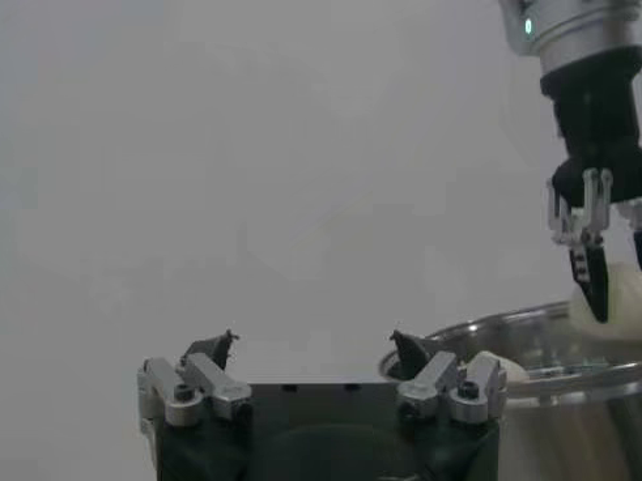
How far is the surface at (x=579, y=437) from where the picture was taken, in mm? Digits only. 267
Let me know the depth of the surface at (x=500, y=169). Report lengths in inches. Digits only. 30.2
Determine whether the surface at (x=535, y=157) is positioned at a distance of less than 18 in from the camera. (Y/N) N
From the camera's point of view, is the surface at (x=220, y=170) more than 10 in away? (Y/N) Y
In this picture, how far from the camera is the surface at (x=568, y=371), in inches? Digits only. 18.5
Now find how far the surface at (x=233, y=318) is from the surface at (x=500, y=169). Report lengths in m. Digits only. 0.518
